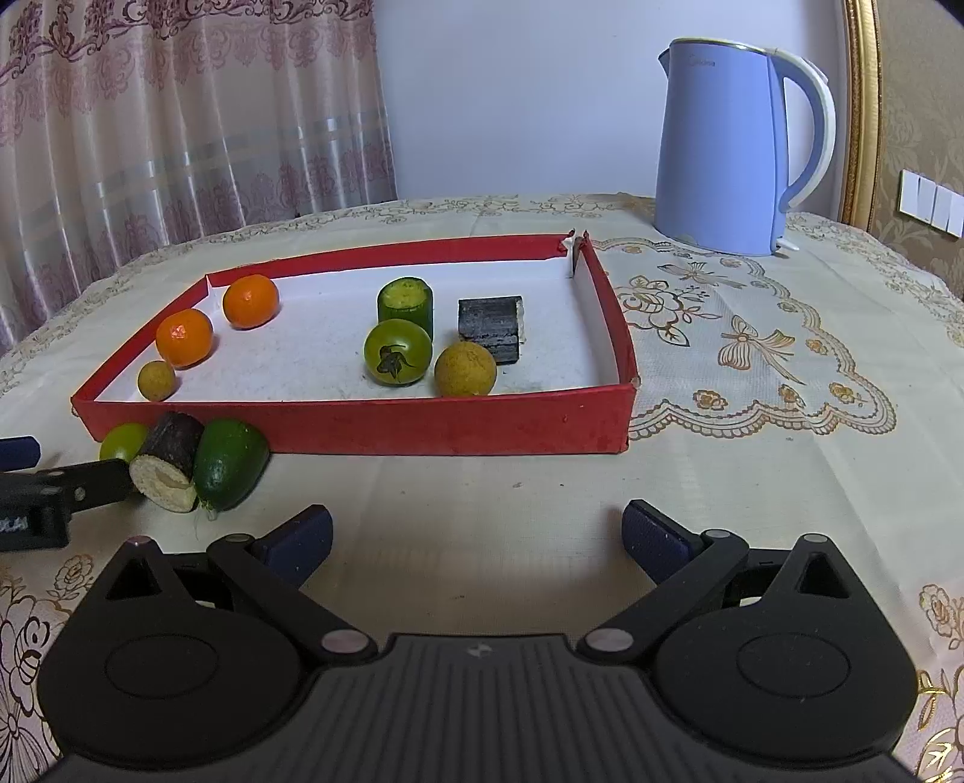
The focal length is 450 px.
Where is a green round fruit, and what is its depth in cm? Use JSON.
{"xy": [396, 346], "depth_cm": 21.4}
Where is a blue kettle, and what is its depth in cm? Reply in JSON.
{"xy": [724, 197], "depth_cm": 36.7}
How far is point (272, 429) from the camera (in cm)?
18.2
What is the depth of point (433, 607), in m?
0.134
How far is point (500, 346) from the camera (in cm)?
22.3
